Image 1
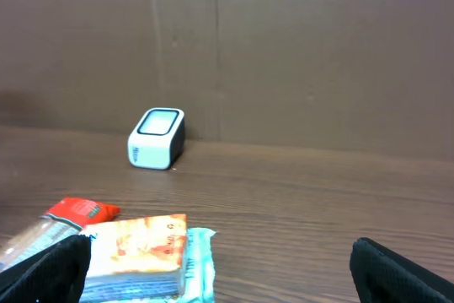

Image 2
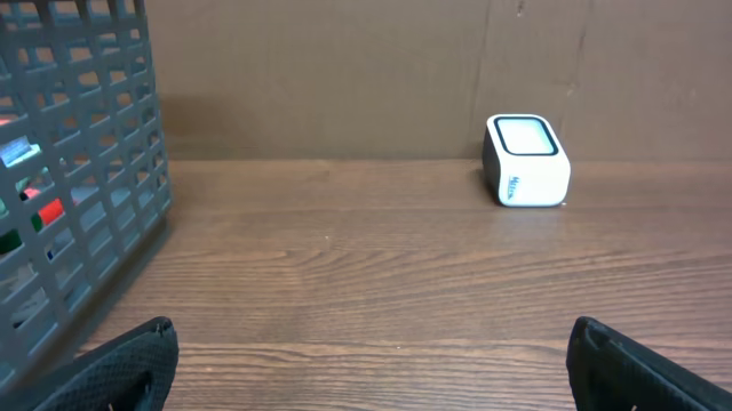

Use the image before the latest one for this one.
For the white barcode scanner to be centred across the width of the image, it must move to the right.
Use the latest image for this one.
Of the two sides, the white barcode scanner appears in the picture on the right.
